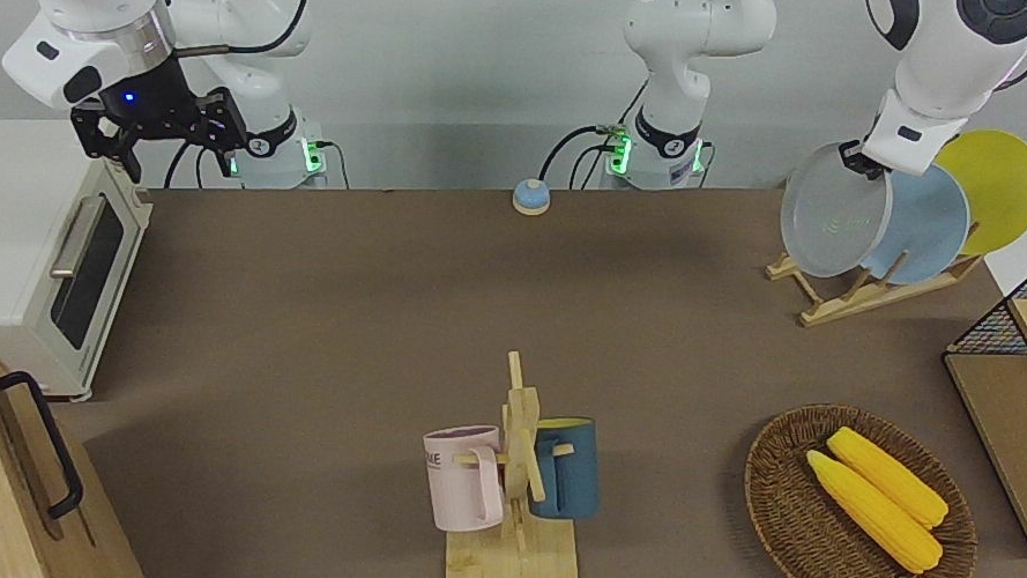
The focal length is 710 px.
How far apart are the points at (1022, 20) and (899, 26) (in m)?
0.102
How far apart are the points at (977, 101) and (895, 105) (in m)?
0.070
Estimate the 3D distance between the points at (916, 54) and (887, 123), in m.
0.084
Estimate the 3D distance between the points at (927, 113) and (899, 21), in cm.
9.9
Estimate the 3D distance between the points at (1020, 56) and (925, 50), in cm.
7.2
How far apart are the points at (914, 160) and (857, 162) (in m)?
0.126
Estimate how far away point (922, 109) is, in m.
0.706
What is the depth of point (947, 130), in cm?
71.5
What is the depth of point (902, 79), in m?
0.711
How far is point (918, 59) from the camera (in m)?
0.664
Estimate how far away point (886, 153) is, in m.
0.737
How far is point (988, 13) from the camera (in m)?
0.593
